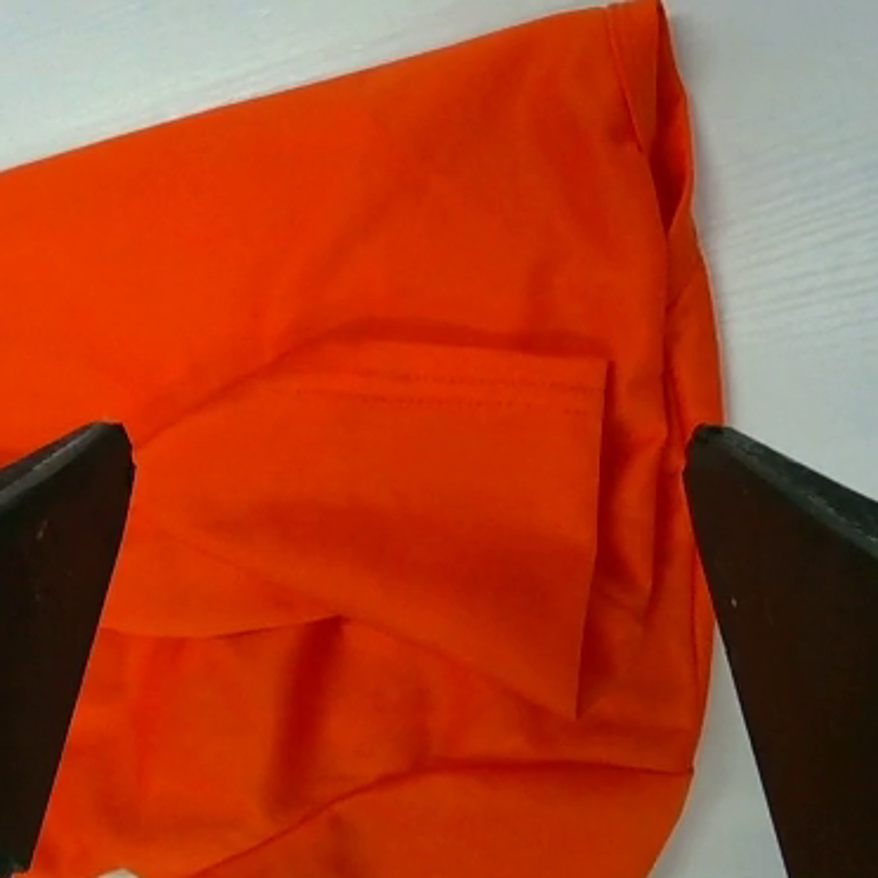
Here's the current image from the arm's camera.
Seen from the wrist camera, the orange cloth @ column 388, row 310 is offset from the fingertips by 5 mm to the left.
In the gripper's forward direction, the gap from the tips to the orange cloth measures 112 mm.
